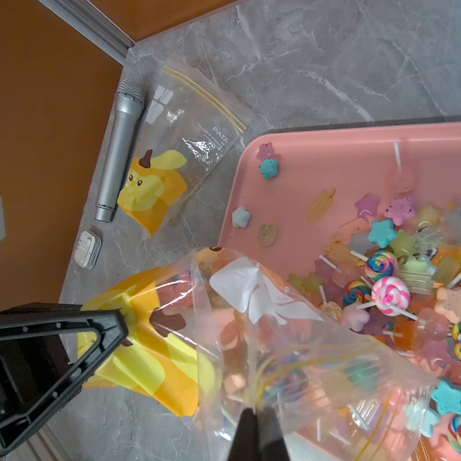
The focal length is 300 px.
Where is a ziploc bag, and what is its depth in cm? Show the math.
Pixel: (196, 117)
Opposite edges: (118, 205), (214, 84)
Span in the image = sqrt((214 - 118)^2 + (205 - 84)^2) = 154 px
Real span: about 19.6 cm
Distance = focal length * real span / span in the image = 300 * 19.6 / 154 = 38.2 cm
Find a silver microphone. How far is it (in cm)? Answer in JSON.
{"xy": [129, 93], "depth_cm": 50.3}
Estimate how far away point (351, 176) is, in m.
0.289
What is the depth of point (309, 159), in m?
0.319
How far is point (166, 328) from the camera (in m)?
0.179
